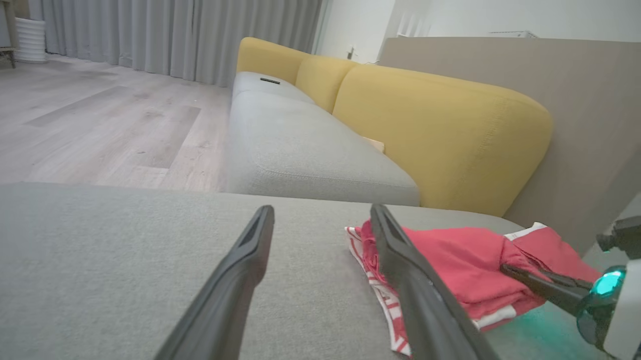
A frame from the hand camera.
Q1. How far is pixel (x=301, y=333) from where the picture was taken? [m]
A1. Pixel (x=301, y=333) sits about 0.204 m away.

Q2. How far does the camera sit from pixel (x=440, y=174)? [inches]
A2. Pixel (x=440, y=174) sits about 30.5 in away.

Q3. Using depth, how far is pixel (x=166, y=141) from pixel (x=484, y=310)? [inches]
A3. Just about 62.0 in.

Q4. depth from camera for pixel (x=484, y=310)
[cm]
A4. It's 23.7 cm away.

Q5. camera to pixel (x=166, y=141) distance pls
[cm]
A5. I'd say 136.1 cm.

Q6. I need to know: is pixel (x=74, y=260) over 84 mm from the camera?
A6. yes

